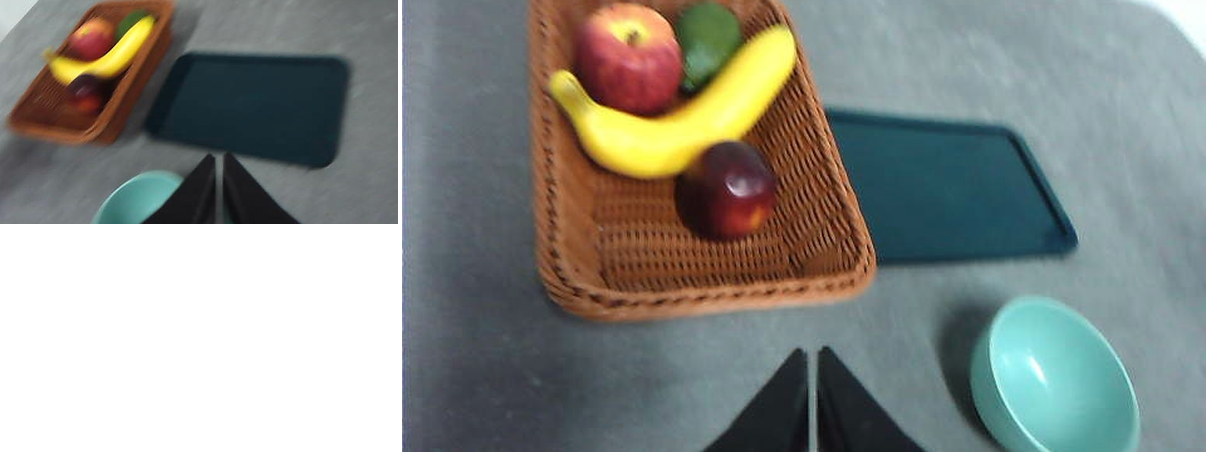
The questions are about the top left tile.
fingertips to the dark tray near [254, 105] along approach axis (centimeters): 31.8
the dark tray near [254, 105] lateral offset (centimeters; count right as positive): 4.8
